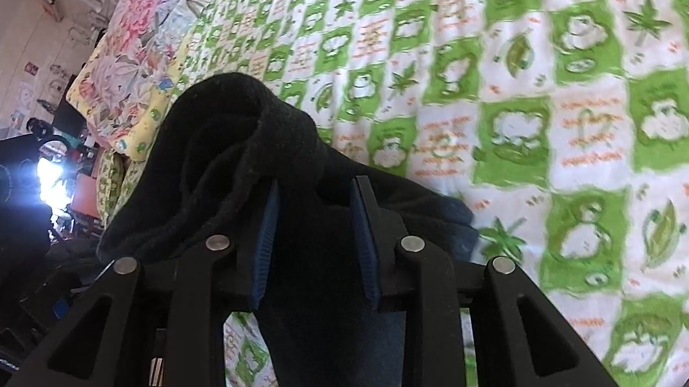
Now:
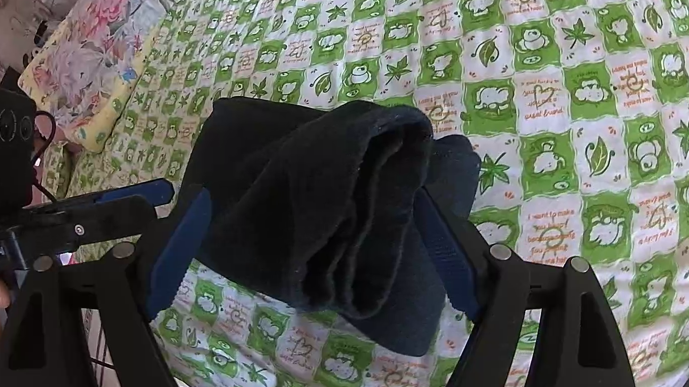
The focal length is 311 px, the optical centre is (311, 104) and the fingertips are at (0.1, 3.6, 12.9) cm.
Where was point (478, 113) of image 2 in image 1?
[496, 151]
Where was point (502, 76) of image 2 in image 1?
[535, 92]
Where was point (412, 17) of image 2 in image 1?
[424, 7]
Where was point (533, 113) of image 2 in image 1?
[575, 156]
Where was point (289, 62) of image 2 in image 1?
[294, 71]
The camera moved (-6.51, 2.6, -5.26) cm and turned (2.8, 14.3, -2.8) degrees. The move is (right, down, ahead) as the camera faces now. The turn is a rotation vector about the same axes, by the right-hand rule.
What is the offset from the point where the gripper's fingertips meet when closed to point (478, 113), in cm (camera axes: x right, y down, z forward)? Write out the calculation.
Same point in image 1: (496, 151)
Lens distortion: large, but it has little effect on this depth
Without the rotation = (496, 151) rotated by (-2.8, -14.3, 2.8) degrees = (401, 167)
Shift in x = 401 − 478 = -77 px
Pixels from centre = 401 − 311 = 90 px
Depth = (focal length × move right − pixels from centre × move ahead) ÷ shift = (311 × (-6.51) − 90 × (-5.26)) ÷ (-77) = (-2024.61 − (-473.4)) ÷ (-77) = -1551.21 ÷ (-77) = 20.1 cm
Right of the camera ≈ 12.0 cm
Down from the camera ≈ 0.6 cm
Offset = (right, down, depth) − fingertips = (12.0, 0.6, 20.1) − (0.1, 3.6, 12.9) = (11.9, -3.0, 7.2) cm
Between the fingers? no
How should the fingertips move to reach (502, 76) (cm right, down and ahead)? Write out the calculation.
Same point in image 1: (535, 92)
Lens distortion: large, but it has little effect on this depth
Without the rotation = (535, 92) rotated by (-2.8, -14.3, 2.8) degrees = (433, 116)
Shift in x = 433 − 502 = -69 px
Pixels from centre = 433 − 311 = 122 px
Depth = (focal length × move right − pixels from centre × move ahead) ÷ shift = (311 × (-6.51) − 122 × (-5.26)) ÷ (-69) = (-2024.61 − (-641.72)) ÷ (-69) = -1382.89 ÷ (-69) = 20.0 cm
Right of the camera ≈ 14.3 cm
Down from the camera ≈ -2.2 cm
Offset = (right, down, depth) − fingertips = (14.3, -2.2, 20.0) − (0.1, 3.6, 12.9) = (14.2, -5.8, 7.1) cm
Between the fingers? no
